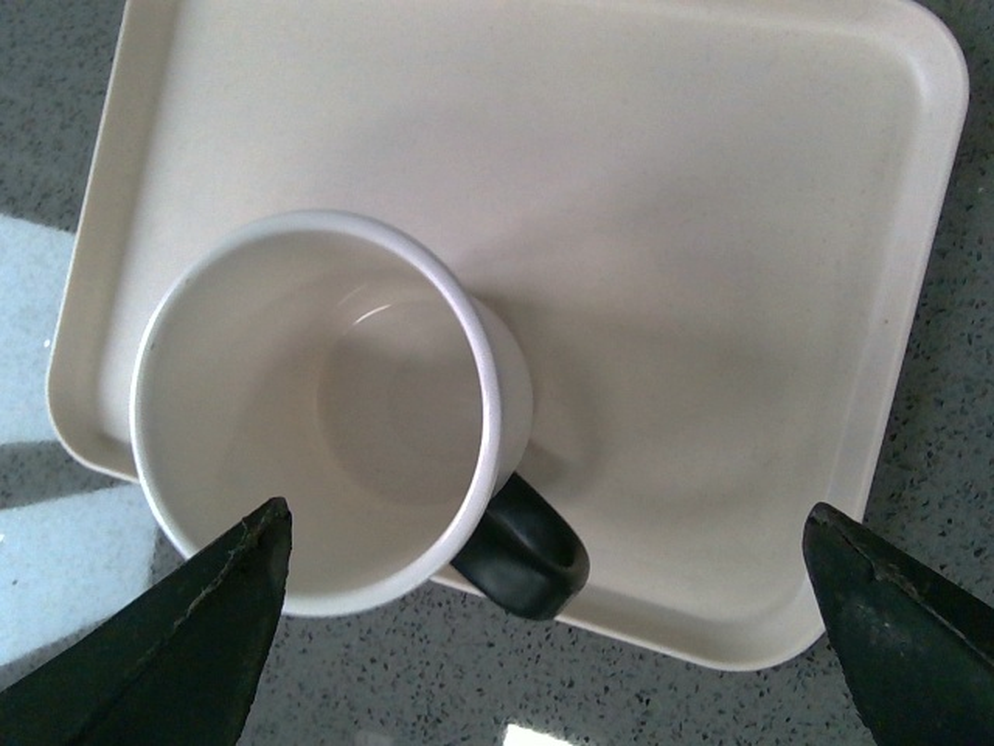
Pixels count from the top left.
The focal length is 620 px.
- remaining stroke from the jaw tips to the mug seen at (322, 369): 12.9 cm
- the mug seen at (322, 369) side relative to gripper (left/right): Left
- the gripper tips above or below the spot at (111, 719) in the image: Above
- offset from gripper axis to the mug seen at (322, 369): 7.5 cm to the left, 4.4 cm down
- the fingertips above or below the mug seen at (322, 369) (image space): Below
